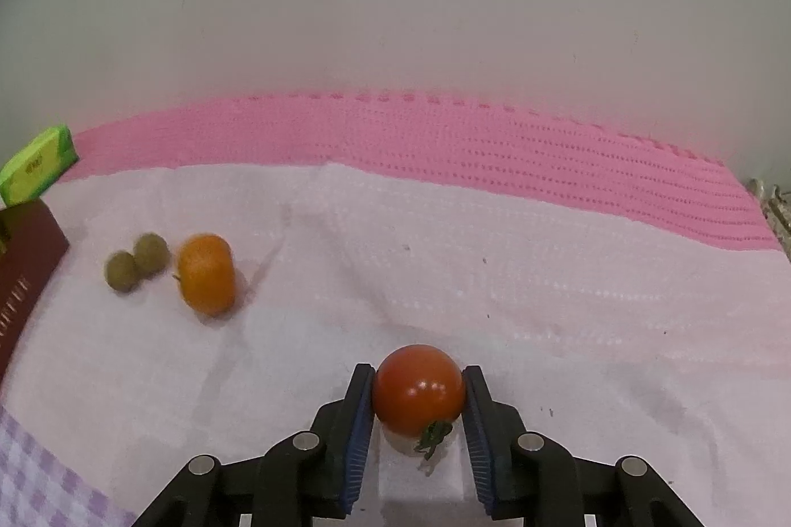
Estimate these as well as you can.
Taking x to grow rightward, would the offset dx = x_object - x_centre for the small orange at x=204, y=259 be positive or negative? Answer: negative
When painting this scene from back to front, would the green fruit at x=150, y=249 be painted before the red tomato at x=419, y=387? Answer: yes
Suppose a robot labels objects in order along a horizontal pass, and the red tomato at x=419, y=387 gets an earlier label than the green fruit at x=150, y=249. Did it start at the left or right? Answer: right
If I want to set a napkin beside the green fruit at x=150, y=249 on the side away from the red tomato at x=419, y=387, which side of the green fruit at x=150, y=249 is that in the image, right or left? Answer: left
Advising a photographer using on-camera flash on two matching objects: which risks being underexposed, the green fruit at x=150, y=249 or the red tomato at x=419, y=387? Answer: the green fruit
